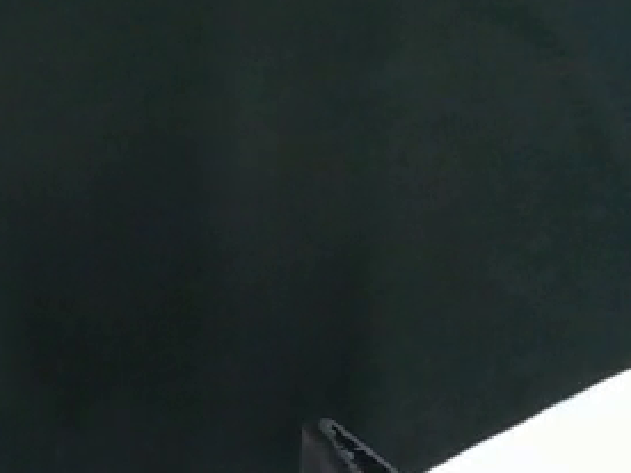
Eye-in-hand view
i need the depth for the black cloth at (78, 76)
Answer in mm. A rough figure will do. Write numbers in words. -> One hundred forty millimetres.
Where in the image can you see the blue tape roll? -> Not in view.
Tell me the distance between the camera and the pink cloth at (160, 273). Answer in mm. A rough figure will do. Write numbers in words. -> No pink cloth in view.
